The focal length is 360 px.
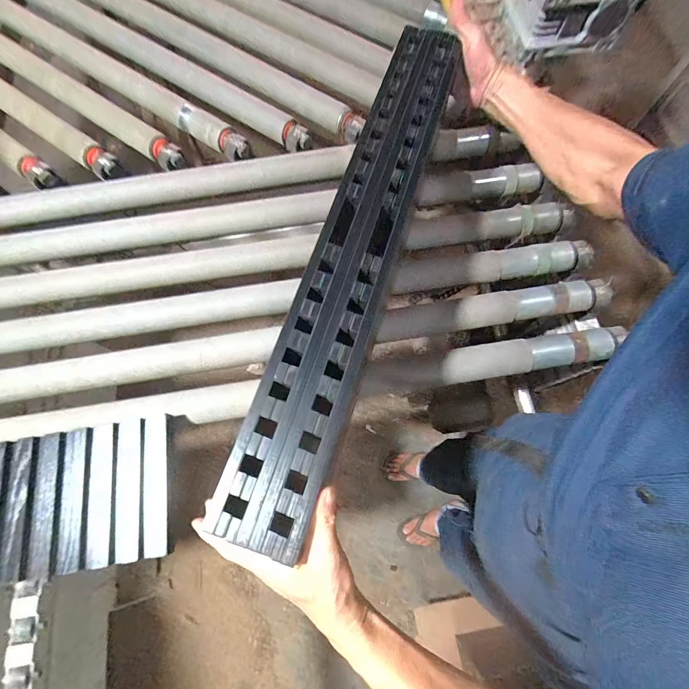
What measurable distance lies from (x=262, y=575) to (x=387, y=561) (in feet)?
3.649

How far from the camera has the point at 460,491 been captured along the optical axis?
84.6 centimetres

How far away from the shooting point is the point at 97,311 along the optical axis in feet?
1.926

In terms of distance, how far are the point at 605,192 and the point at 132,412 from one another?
67.7 cm

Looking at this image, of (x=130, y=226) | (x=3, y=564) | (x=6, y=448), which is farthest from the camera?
(x=130, y=226)

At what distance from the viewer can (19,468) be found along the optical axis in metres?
0.479

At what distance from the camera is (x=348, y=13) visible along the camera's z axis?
843 mm

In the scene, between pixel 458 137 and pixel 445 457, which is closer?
pixel 458 137

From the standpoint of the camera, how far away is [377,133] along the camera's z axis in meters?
0.458

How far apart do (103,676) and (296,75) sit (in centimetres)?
169.1

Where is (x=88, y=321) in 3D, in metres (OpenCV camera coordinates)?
(-0.414, -0.037, 0.585)

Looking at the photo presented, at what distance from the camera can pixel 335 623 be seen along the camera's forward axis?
0.319 meters

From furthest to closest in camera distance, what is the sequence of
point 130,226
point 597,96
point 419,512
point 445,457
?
point 597,96
point 419,512
point 445,457
point 130,226

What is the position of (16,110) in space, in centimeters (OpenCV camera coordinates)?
(-67.0, -47.7, 73.8)

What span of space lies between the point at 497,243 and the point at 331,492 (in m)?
0.534

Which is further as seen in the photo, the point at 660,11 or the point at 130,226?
the point at 660,11

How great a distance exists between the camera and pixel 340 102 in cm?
71.0

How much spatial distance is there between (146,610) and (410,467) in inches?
39.10

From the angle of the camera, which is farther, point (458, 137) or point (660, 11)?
point (660, 11)

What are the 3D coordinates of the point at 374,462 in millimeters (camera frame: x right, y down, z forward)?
(113, 442, 1347)

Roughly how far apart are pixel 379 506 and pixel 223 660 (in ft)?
2.251

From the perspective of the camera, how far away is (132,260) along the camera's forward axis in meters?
0.622

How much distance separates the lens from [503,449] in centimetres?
53.8
